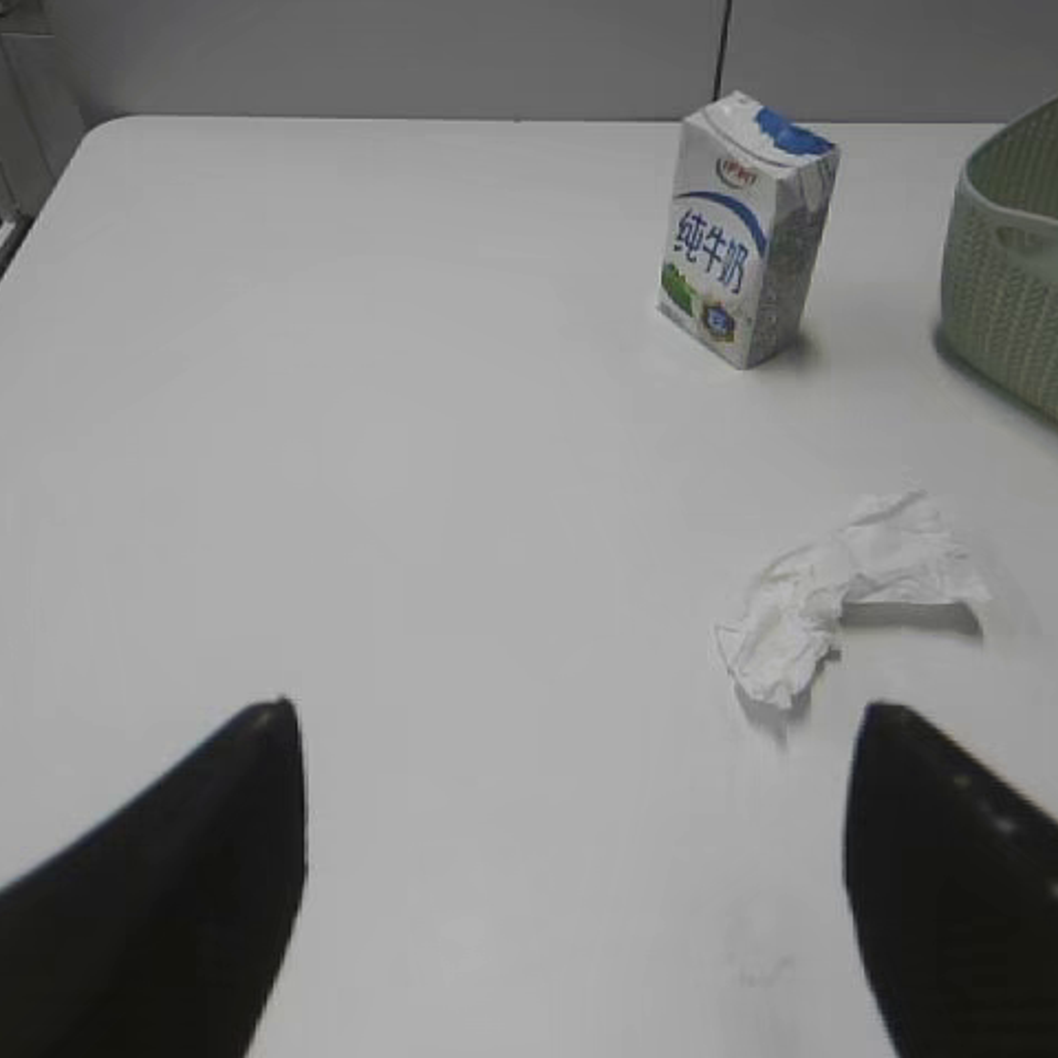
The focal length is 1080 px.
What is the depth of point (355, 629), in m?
0.43
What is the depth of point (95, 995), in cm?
7.1
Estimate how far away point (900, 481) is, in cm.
48.2
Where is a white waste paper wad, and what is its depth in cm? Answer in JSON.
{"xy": [893, 552], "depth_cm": 43.0}
